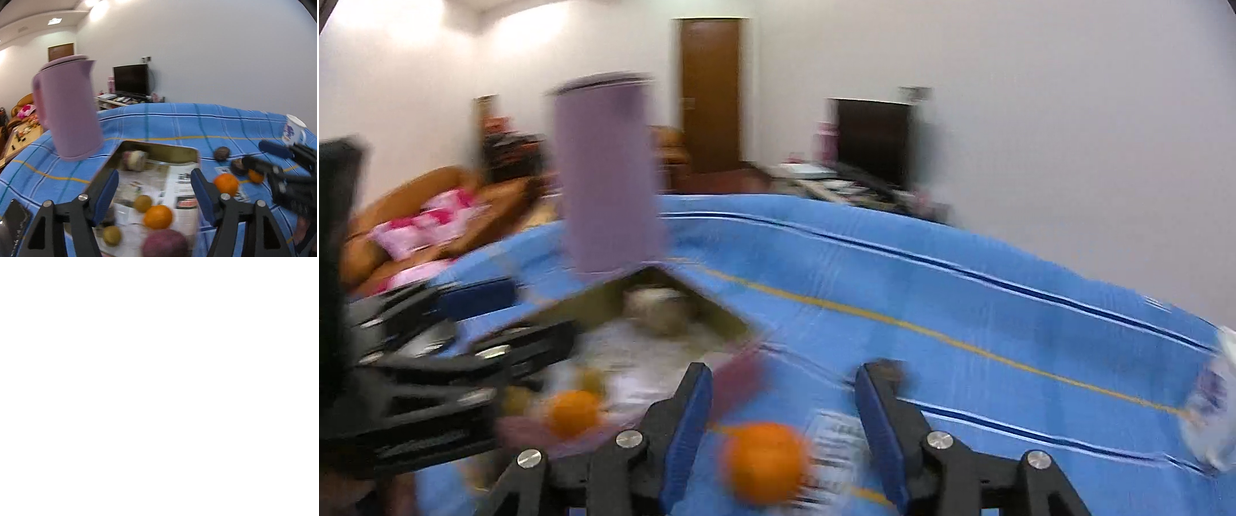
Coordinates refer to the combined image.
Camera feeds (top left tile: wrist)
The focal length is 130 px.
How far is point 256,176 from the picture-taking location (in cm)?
18.6

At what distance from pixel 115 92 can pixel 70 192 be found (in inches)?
88.26

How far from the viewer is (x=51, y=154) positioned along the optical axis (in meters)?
0.258

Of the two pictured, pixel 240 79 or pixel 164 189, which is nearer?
pixel 164 189

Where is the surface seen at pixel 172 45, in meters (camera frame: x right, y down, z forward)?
(0.184, -1.029, 1.396)

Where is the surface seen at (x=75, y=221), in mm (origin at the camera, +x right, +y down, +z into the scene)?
(-45, 49, 48)

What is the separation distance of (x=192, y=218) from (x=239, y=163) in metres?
0.145

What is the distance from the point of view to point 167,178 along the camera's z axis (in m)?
0.221

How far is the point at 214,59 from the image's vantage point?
118.4 centimetres

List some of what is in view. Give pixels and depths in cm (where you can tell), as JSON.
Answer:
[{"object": "white mug", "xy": [293, 131]}, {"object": "purple-red fruit", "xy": [164, 249], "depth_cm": 8.2}, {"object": "metal tray", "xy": [158, 145], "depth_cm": 24.4}, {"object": "pale fruit", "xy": [136, 160], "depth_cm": 22.3}, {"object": "dark phone", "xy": [11, 231]}, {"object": "purple kettle", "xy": [69, 110], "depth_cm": 21.8}]

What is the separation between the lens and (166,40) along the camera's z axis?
1.414 m

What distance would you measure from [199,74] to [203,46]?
1.161 feet

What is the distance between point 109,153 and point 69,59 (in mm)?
225

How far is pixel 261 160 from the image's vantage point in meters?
0.109

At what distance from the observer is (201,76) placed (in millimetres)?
1351

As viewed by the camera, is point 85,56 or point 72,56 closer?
point 72,56

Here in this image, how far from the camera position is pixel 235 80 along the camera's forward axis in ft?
3.714

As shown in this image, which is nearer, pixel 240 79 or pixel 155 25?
pixel 240 79
